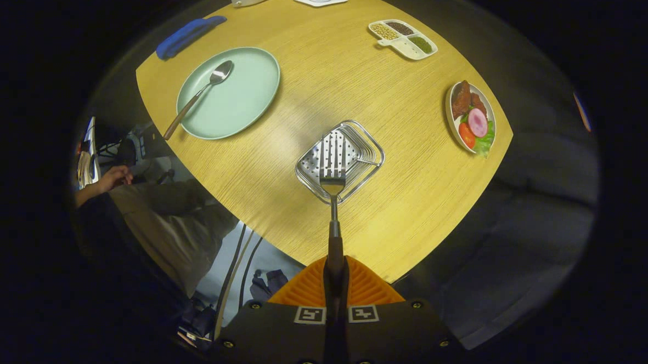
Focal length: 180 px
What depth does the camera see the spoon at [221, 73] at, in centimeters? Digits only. 23.6
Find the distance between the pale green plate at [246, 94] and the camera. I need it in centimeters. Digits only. 26.1
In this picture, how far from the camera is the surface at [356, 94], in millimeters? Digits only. 288
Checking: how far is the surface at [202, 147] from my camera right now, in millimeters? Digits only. 275
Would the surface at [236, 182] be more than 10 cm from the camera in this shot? yes
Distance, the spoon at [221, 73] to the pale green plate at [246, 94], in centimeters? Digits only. 8.8
